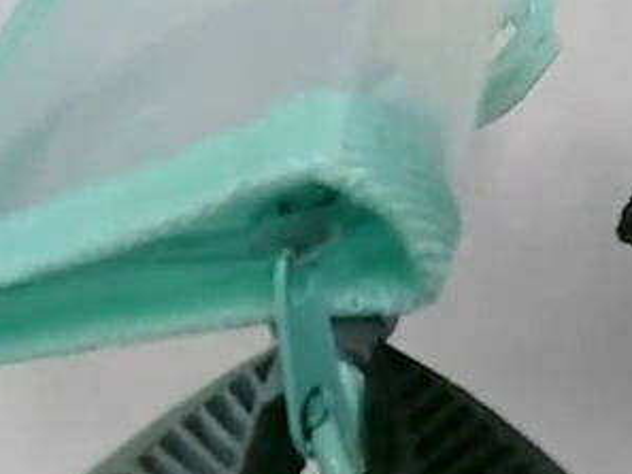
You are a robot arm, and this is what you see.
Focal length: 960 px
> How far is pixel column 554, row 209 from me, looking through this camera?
0.280 metres
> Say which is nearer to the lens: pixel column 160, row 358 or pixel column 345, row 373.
Pixel column 345, row 373
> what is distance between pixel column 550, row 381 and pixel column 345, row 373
0.177 metres
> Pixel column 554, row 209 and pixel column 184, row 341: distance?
0.139 metres
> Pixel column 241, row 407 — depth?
0.118 metres
